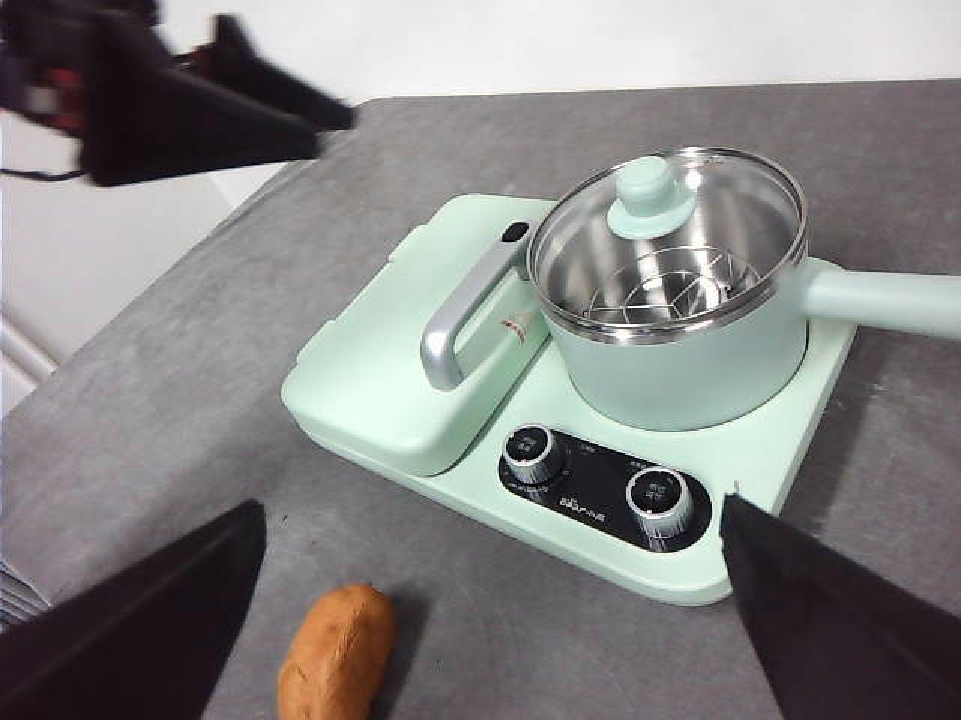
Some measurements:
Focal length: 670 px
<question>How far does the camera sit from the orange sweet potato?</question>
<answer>38.9 cm</answer>
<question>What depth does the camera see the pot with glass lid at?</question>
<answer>39.5 cm</answer>
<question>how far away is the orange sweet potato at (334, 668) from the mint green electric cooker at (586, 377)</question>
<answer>22.4 cm</answer>
